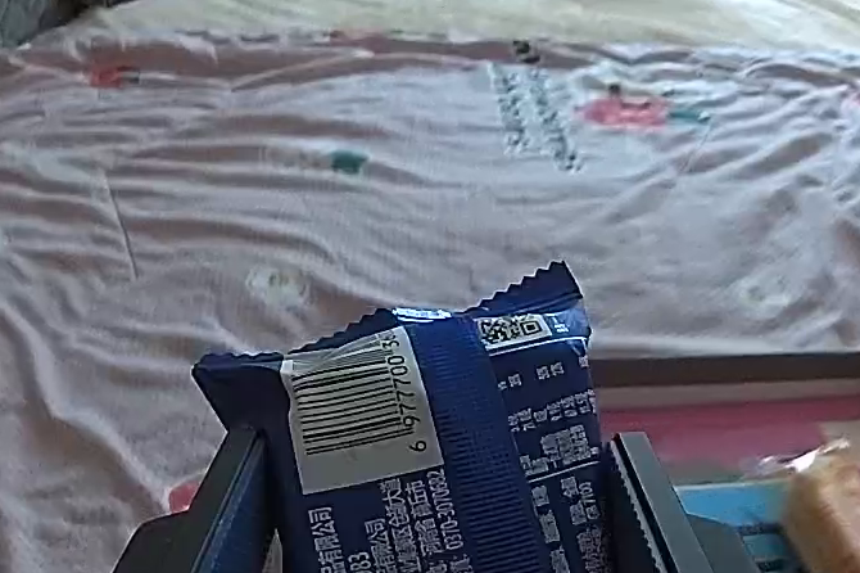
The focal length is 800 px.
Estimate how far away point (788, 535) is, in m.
0.30
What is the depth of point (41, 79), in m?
0.66
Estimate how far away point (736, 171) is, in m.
0.57
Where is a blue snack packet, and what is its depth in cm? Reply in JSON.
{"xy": [431, 450], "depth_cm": 11.8}
